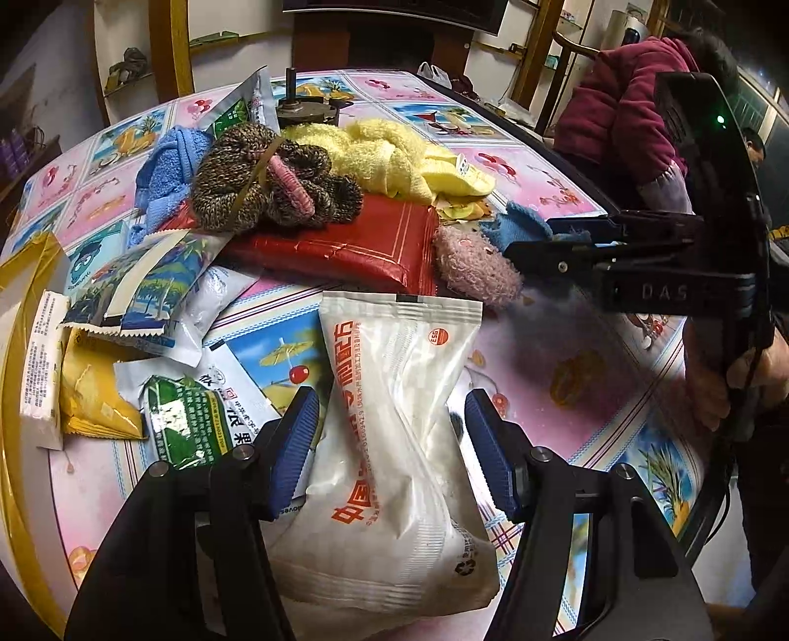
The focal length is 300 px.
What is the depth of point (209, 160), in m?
0.106
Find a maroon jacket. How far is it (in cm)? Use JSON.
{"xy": [609, 121], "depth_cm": 41.1}
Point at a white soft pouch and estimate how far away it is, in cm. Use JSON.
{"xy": [387, 533], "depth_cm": 7.7}
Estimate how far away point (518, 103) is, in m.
1.652
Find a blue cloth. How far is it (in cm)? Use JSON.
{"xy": [168, 170], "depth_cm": 15.1}
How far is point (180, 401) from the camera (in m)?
0.092
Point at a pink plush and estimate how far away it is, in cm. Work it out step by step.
Pixel: (472, 266)
Endpoints: (435, 248), (521, 285)
Size in pixels = √((521 − 435)² + (285 − 248)²) = 94 px
Real size ≈ 4.9 cm
Distance = focal length × real size ÷ size in pixels = 300 × 4.9 ÷ 94 = 15.6 cm
